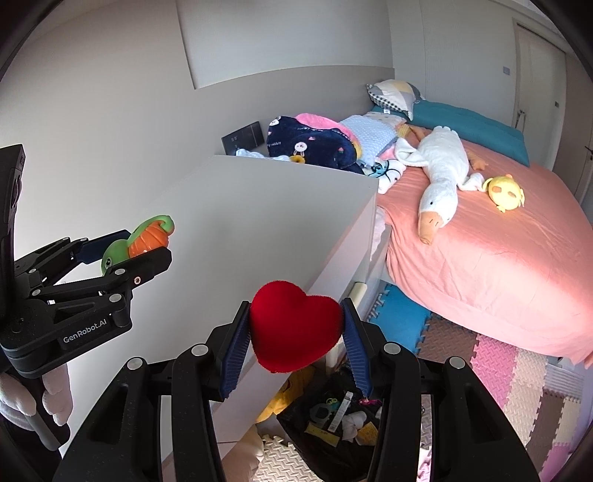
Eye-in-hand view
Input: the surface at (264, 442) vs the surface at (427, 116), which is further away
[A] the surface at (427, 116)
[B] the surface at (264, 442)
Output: A
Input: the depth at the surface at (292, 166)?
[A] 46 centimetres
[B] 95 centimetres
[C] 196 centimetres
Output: A
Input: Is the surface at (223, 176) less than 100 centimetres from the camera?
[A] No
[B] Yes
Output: B
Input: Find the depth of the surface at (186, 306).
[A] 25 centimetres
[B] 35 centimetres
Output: A
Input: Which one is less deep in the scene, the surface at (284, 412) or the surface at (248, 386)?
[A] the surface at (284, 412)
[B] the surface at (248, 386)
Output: B
